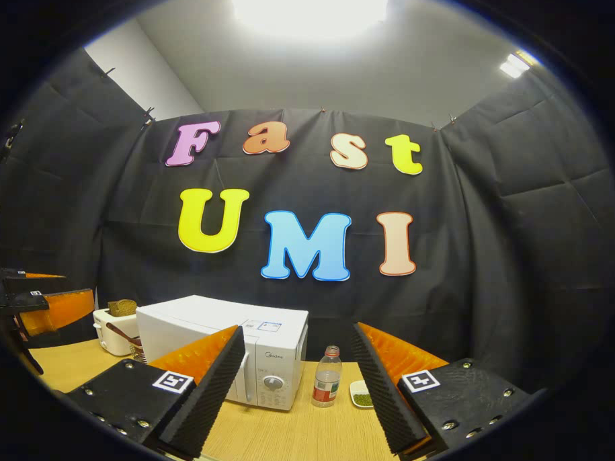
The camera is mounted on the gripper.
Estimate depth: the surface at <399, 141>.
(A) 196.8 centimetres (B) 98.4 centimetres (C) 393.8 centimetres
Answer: (B) 98.4 centimetres
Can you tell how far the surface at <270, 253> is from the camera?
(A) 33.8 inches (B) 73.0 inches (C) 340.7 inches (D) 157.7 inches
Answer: (A) 33.8 inches
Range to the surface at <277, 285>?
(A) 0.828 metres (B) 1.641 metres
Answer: (A) 0.828 metres
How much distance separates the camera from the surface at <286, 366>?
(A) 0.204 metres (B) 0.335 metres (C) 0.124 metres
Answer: (B) 0.335 metres
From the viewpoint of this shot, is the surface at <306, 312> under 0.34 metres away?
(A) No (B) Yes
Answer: (A) No
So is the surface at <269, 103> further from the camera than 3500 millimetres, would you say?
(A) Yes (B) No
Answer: (B) No
